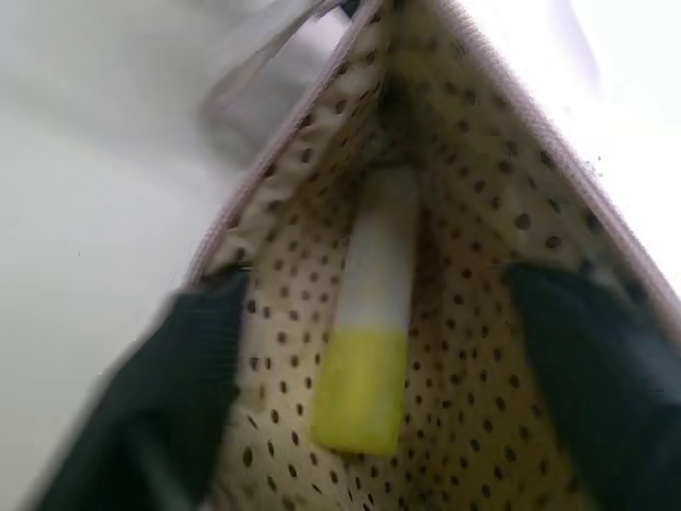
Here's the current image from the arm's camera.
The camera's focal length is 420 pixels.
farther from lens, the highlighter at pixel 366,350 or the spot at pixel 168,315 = The highlighter at pixel 366,350.
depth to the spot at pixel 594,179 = 7.2 centimeters.
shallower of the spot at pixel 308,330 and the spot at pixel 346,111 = The spot at pixel 346,111.
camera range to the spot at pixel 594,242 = 7.8 centimeters.
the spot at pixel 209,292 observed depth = 7.9 centimeters.
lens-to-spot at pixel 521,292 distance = 9.0 centimeters.
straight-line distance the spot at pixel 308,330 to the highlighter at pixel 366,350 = 1.8 centimeters.
